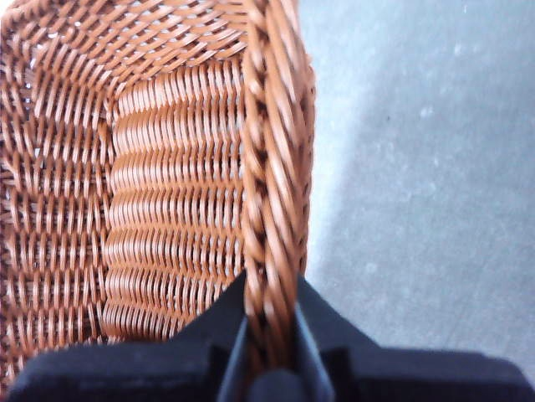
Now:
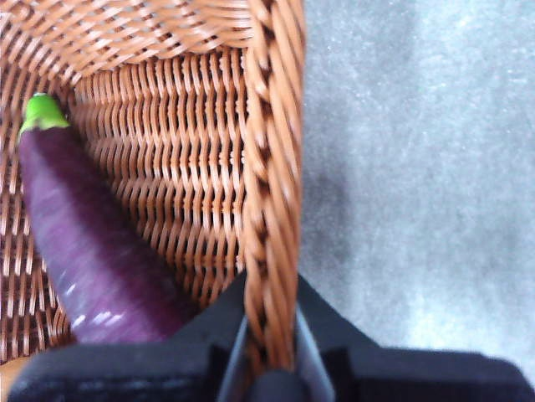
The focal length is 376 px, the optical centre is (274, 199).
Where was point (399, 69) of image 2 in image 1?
out of view
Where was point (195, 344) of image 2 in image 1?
on the gripper
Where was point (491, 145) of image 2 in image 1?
out of view
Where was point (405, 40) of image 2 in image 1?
out of view
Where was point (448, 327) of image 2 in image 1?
out of view
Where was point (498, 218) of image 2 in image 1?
out of view
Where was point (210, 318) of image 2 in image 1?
on the gripper
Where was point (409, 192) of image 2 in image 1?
out of view
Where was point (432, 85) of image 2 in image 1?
out of view
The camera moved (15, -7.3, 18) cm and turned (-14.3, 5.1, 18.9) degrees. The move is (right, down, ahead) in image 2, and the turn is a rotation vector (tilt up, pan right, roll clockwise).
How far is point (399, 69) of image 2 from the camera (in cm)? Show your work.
In image 1: out of view, so can't triangulate
Depth ≈ 15.0 cm
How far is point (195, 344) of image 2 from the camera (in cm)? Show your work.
In image 1: it moves with the camera, so can't triangulate
Depth ≈ 8.0 cm
